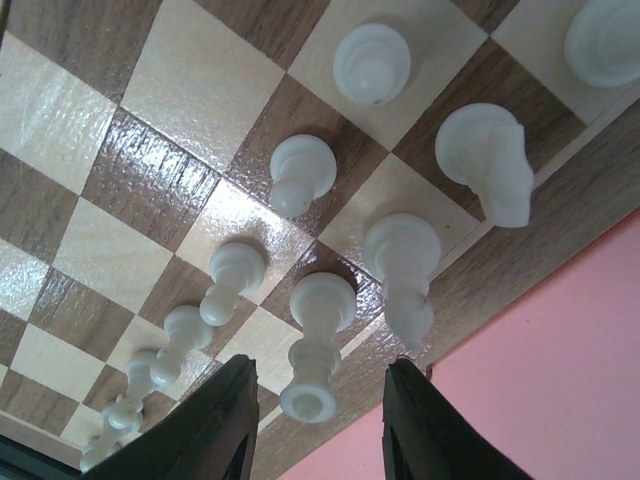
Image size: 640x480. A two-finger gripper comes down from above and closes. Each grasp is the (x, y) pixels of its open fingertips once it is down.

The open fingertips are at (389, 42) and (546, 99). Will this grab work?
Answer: No

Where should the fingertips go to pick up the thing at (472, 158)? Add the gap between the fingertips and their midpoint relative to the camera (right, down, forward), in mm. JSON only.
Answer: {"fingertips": [[406, 122], [549, 174]], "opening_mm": 33, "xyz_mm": [33, -19, 82]}

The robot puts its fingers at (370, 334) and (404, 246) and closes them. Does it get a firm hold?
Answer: No

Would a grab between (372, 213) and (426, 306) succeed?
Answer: Yes

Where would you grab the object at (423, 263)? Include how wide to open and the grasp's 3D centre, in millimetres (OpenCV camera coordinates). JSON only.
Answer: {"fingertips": [[345, 268], [458, 242]], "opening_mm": 28, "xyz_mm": [20, 4, 97]}

